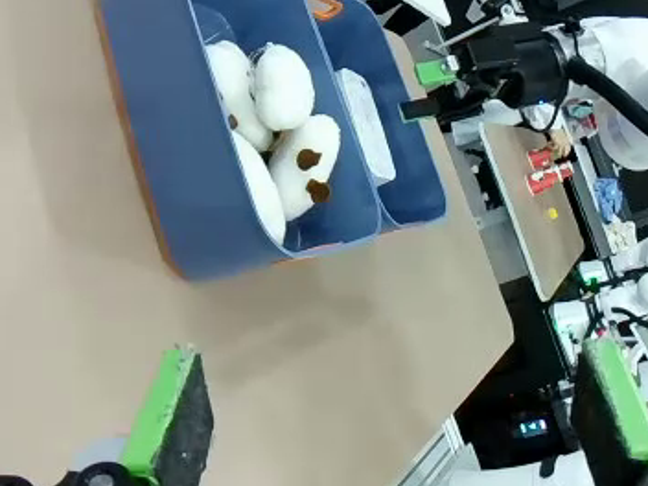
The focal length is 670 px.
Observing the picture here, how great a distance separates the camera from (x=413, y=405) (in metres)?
0.737

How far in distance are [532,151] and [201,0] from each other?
1.866 meters

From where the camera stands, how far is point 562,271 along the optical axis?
2.204 m

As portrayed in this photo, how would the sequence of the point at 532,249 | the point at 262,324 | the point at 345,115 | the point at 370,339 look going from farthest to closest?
the point at 532,249
the point at 370,339
the point at 345,115
the point at 262,324

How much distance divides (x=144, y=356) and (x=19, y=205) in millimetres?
130

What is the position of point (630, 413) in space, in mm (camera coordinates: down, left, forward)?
(33, -56, 113)

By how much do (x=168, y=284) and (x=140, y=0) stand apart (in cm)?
21.2

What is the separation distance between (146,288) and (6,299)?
117 mm

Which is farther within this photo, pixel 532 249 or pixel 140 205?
pixel 532 249

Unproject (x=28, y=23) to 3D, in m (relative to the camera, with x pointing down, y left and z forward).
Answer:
(-0.152, 0.216, 0.431)

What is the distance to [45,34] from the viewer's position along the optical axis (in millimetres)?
443

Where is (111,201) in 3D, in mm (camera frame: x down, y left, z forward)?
(-27, 151, 458)

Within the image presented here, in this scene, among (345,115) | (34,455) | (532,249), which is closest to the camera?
(34,455)

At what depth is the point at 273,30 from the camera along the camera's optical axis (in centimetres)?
63.5

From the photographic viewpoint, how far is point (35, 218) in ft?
1.303

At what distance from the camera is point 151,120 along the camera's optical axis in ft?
1.547

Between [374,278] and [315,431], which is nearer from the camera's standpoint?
[315,431]

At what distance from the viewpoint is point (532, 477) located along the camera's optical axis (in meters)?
0.954

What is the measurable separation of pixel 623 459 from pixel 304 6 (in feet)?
1.890

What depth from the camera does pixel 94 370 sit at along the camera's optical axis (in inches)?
15.77

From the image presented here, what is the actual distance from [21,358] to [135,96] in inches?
8.50

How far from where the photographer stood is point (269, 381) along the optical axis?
1.776ft

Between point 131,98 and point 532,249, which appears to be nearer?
point 131,98
